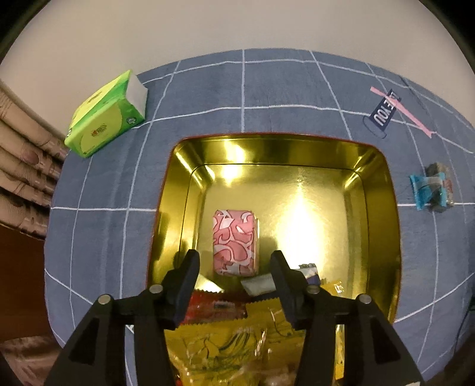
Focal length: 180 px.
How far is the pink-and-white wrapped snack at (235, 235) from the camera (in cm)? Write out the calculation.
Real size ≈ 5.0 cm
Edges: (235, 210), (235, 275)
Size in the image = 275 − 210 = 65 px
Distance from the camera = focal length × real size / size in the image = 180 × 5.0 / 65 = 13.8 cm
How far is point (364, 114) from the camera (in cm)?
17.3
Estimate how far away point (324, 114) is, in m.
0.180
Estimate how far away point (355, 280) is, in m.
0.126
